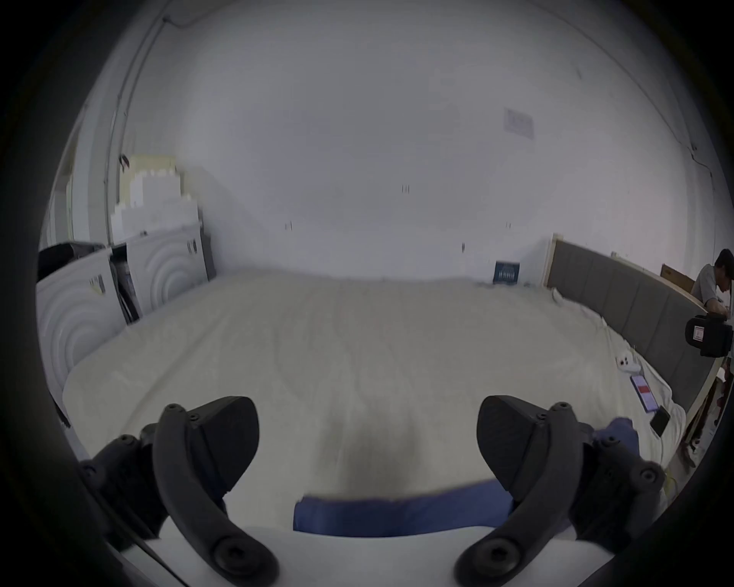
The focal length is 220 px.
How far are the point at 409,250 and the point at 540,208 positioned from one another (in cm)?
87.4

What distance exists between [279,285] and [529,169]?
1511mm

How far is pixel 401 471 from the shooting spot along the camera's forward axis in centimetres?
26.3

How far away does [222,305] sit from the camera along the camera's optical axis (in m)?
0.74

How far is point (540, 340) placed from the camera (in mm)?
550

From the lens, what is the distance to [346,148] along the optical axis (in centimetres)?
95.8

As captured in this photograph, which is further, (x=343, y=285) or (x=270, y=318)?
(x=343, y=285)

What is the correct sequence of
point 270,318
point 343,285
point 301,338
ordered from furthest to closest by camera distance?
point 343,285, point 270,318, point 301,338

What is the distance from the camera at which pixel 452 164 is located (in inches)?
37.15

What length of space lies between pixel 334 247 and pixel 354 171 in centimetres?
42.3

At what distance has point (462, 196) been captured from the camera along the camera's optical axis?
1.00 m

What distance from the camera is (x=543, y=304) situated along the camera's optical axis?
793mm

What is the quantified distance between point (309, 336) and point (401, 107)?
3.843ft

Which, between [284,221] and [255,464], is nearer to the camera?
[255,464]

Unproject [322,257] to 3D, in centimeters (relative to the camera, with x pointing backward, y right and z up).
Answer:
(-119.4, -25.5, 20.8)

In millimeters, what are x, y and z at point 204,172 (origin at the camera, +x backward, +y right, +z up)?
(-1029, -1092, 814)

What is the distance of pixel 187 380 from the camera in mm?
378

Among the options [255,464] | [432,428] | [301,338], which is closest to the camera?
[255,464]

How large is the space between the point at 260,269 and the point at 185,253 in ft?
1.61

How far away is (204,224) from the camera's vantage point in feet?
3.83

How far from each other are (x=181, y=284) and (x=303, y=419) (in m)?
1.14

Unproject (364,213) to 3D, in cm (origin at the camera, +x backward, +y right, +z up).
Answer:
(-108.7, -1.5, 42.2)
